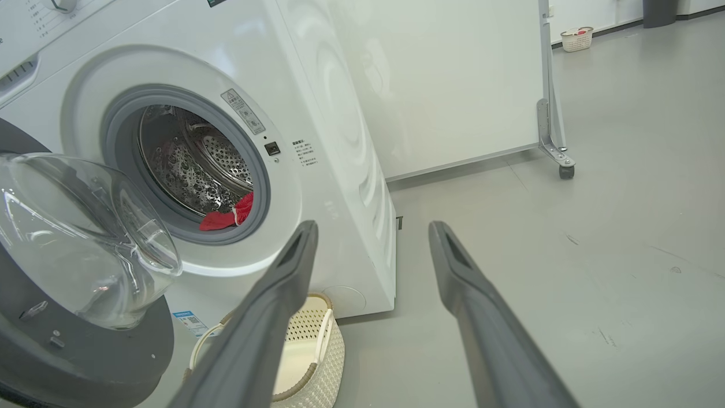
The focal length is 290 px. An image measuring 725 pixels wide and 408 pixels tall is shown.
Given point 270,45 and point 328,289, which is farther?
point 328,289

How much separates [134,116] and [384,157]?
765 millimetres

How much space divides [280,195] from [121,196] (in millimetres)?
242

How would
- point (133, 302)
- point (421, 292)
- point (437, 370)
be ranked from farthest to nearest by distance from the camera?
point (421, 292) > point (437, 370) > point (133, 302)

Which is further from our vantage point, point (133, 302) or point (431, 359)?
point (431, 359)

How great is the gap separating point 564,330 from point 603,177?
564 mm

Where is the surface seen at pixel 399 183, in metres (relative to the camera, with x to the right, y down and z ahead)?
(0.155, -0.088, 1.234)

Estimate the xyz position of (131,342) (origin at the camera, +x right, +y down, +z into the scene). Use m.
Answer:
(-0.303, 0.181, 0.348)

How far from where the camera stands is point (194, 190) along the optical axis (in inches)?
25.52

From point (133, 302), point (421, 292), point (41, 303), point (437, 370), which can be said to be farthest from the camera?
point (421, 292)

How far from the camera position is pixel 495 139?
3.349 ft

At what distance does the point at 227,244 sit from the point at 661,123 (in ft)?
4.668

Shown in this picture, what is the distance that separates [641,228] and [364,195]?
2.101ft

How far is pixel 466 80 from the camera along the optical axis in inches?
37.09

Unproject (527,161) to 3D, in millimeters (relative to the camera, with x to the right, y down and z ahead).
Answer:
(600, -155, 1045)

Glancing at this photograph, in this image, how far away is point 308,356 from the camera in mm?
617

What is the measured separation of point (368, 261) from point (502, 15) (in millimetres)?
819

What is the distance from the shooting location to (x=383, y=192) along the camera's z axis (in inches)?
35.64

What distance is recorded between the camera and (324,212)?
527 mm

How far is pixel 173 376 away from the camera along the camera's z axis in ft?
2.335

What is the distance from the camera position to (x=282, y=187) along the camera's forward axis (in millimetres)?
529

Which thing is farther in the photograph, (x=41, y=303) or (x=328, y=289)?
(x=328, y=289)

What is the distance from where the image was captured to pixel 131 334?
1.175 ft
